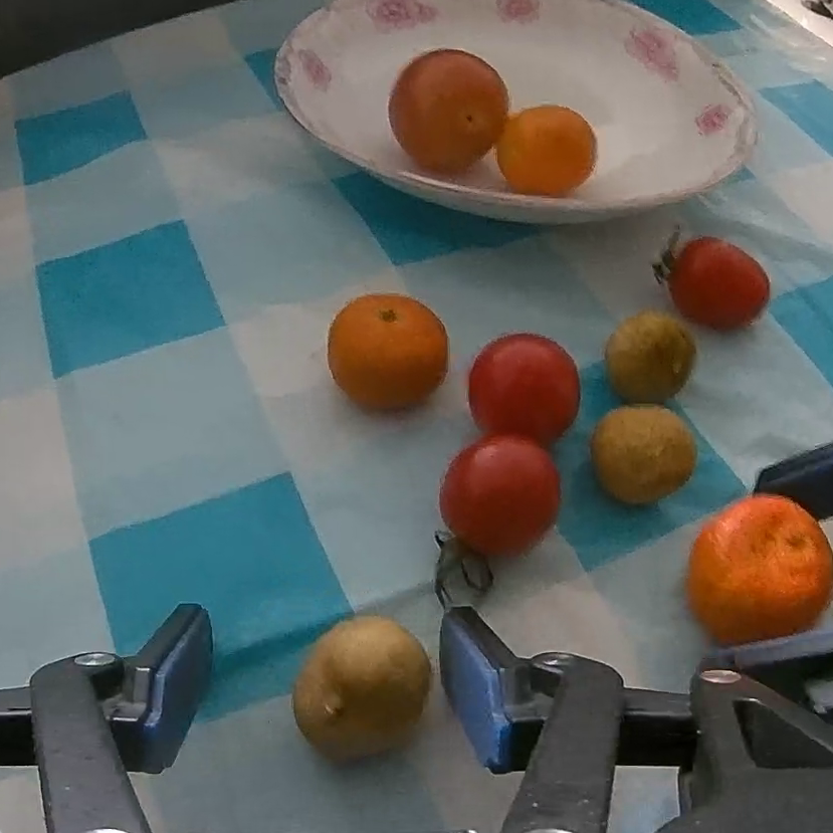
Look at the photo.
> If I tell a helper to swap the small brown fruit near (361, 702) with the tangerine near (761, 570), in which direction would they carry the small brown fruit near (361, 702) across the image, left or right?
Right.
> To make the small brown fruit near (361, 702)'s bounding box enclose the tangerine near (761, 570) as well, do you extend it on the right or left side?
Right.
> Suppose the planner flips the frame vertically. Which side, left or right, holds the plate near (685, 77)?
Right.
